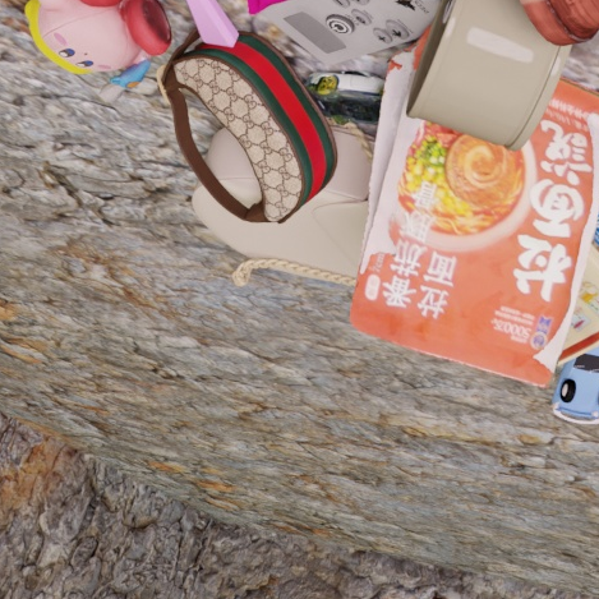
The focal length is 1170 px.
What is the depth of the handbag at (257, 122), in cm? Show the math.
Edges: (185, 40), (303, 205)
True size ≈ 16.6 cm
Size in the image = √((303 - 185)² + (205 - 40)²) = 203 px
Distance from the camera = focal length × true size / size in the image = 1170 × 16.6 / 203 = 95.7 cm
